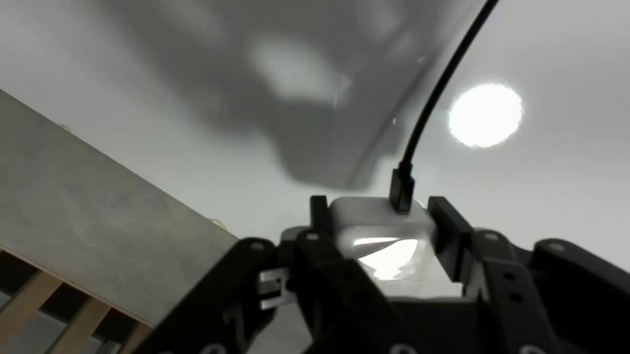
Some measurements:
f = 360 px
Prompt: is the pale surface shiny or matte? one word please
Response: shiny

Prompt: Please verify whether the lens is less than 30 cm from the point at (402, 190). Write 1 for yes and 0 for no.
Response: 1

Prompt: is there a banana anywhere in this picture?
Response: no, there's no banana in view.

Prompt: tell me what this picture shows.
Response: black gripper fingers are holding a glossy white block with a black cable plugged into it, over a shiny pale surface with a grey panel and wooden slats off to the left.

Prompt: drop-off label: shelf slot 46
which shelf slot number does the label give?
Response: the label says shelf slot 46.

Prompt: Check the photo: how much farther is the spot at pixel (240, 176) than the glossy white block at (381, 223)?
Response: 7.3 cm.

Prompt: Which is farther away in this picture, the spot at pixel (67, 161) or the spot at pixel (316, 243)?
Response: The spot at pixel (67, 161).

